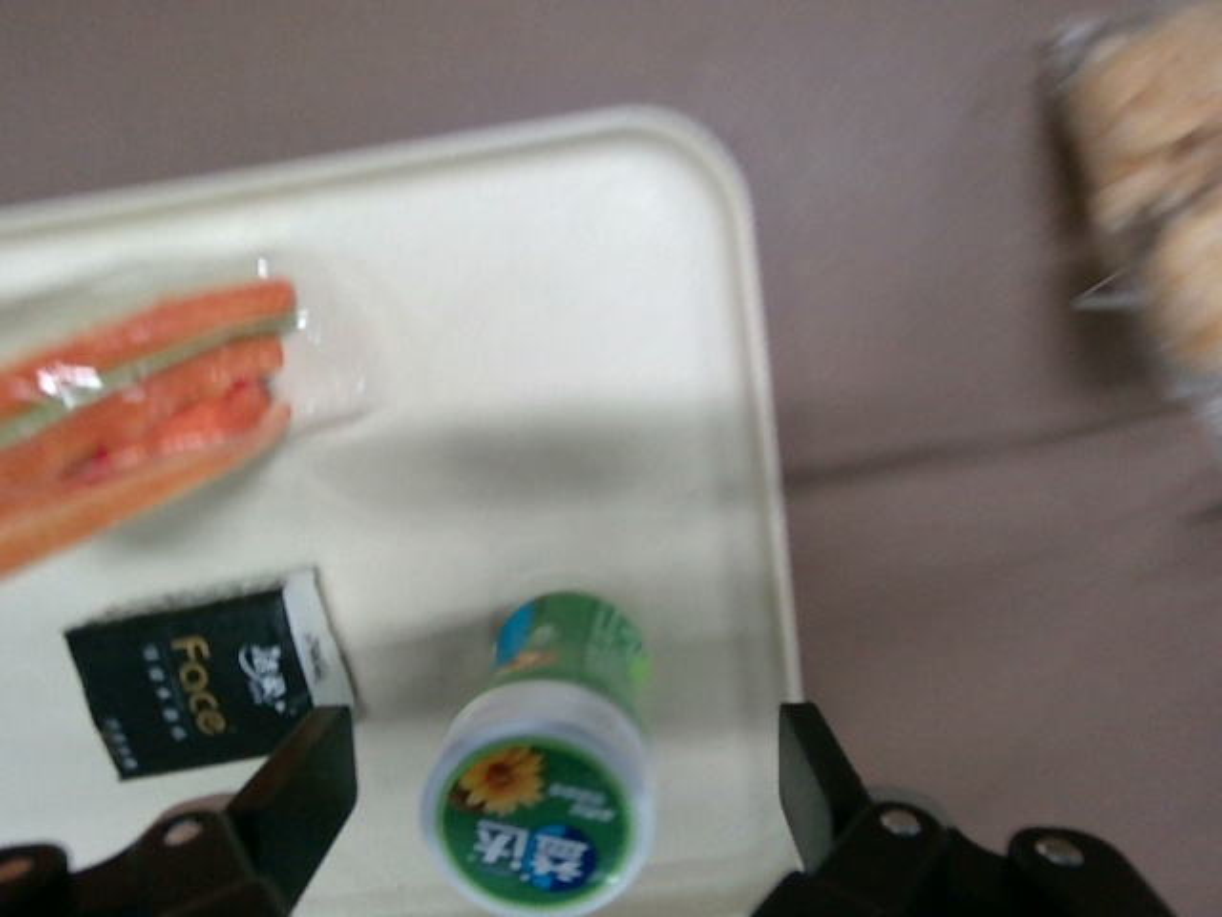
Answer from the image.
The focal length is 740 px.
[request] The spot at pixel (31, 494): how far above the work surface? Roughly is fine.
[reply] 8 cm.
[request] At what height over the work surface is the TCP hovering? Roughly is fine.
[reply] 9 cm.
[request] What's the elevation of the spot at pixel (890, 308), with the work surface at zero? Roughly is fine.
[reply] 0 cm.
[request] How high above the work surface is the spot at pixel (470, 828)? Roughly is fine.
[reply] 9 cm.
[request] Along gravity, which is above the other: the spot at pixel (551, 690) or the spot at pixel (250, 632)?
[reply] The spot at pixel (551, 690).
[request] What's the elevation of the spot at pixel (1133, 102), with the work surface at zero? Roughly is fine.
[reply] 3 cm.
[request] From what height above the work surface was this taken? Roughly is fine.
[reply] 23 cm.
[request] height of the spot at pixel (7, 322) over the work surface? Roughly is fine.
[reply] 7 cm.
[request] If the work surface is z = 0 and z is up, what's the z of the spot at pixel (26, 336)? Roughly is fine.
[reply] 7 cm.
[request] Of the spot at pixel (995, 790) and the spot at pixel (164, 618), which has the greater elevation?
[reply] The spot at pixel (164, 618).
